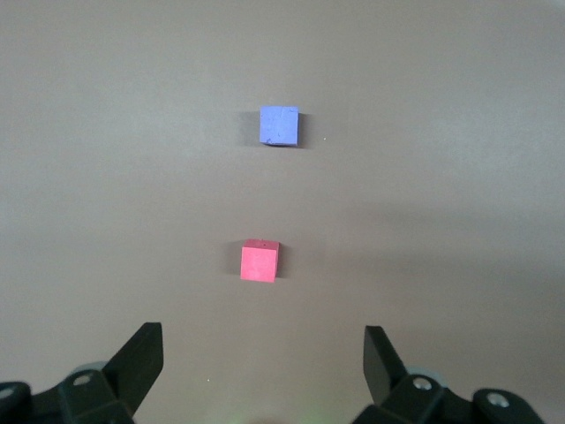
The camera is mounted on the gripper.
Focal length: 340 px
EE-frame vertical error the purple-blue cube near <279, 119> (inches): up 7.2
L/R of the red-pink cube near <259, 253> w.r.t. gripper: left
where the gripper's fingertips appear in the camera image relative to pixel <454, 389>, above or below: above
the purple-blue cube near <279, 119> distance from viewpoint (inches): 21.9
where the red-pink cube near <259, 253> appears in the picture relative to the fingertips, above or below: above
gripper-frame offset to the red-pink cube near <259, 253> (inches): left 1.3, down 1.6, forward 16.7
